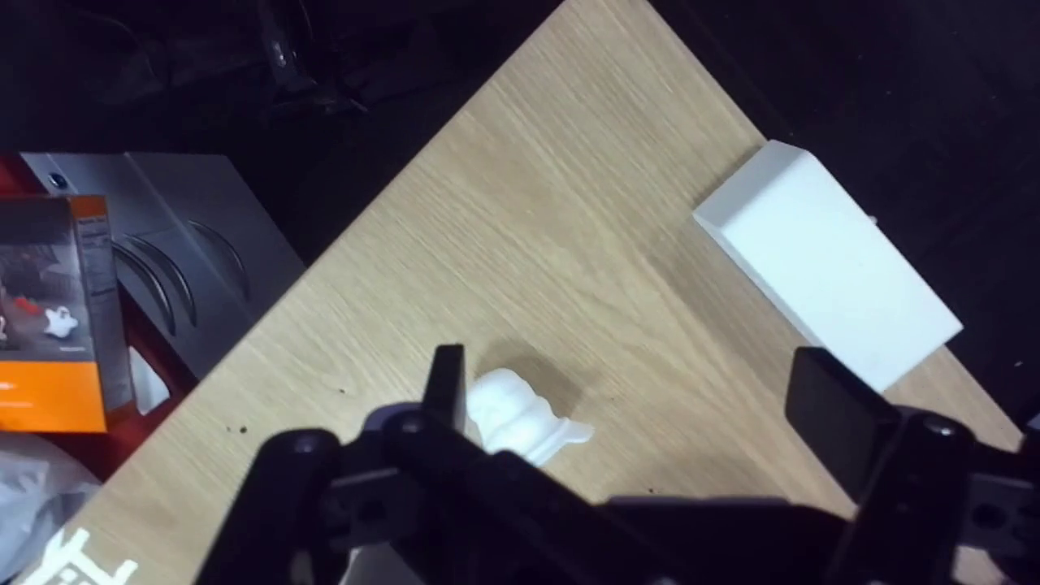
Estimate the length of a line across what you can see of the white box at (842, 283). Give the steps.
Actual size ≈ 18.4 cm
Endpoints: (738, 170), (917, 364)
Size in pixels = sqrt((917 - 738)^2 + (364 - 170)^2) = 264 px
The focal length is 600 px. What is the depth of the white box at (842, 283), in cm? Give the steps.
Distance = focal length * actual size / size in pixels = 600 * 18.4 / 264 = 41.8 cm
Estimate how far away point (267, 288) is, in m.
1.00
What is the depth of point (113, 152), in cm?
89.5
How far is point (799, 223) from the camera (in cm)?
39.6
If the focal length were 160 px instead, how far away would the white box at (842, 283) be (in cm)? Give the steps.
Distance = focal length * actual size / size in pixels = 160 * 18.4 / 264 = 11.2 cm
